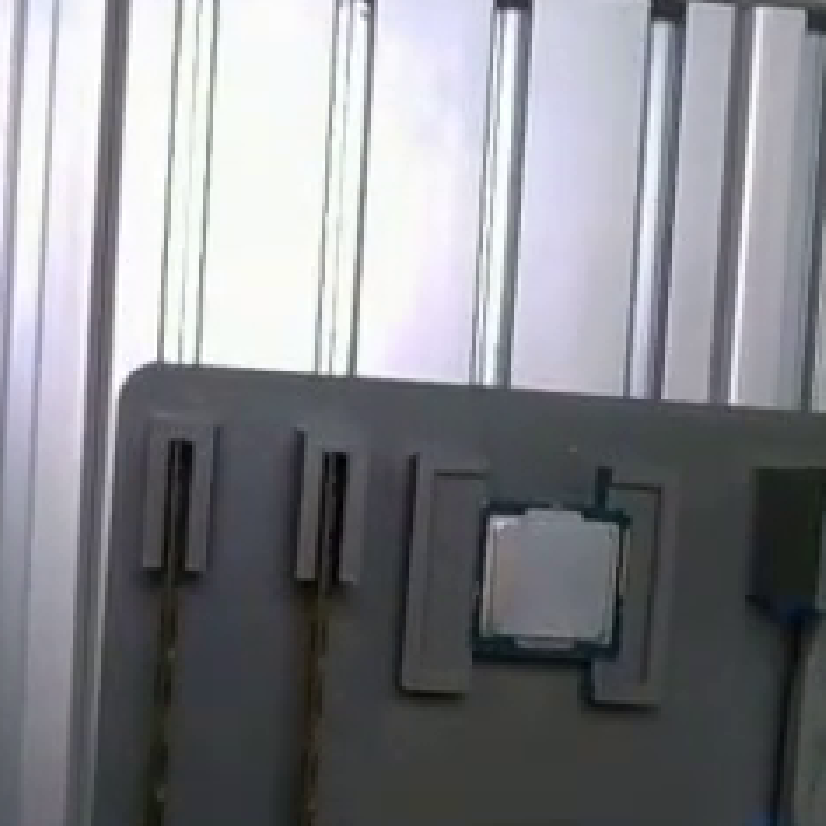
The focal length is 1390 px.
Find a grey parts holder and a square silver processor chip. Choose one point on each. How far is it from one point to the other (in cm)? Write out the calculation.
Grey parts holder: pixel (526, 775), depth ≈ 34.5 cm
Square silver processor chip: pixel (547, 558), depth ≈ 33.1 cm
Gap across the image ≈ 5.4 cm
Depth gap = 34.5 − 33.1 = 1.4 cm
Distance = √(gap across the image² + depth gap²) = √(5.4² + 1.4²) = 5.6 cm
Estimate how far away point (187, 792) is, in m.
0.342
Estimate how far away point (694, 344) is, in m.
0.349
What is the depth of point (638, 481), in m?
0.333
